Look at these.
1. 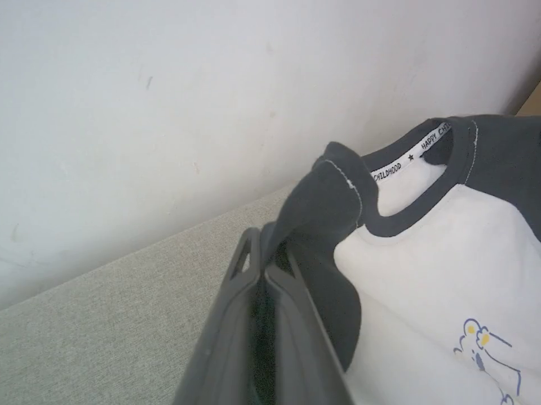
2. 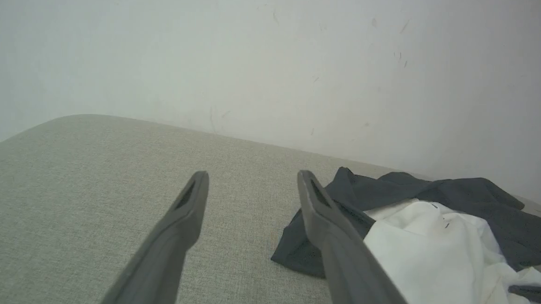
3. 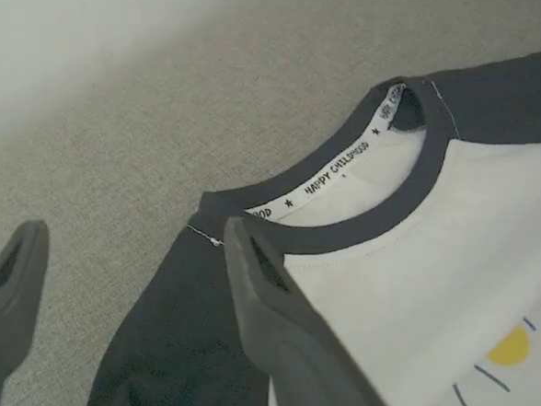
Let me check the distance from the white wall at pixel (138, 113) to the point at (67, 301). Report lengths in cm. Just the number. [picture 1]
19.7
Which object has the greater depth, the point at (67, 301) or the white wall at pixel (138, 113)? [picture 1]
white wall at pixel (138, 113)
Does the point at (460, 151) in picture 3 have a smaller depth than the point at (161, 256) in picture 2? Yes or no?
No
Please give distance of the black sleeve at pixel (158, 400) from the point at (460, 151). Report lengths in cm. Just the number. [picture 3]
21.5
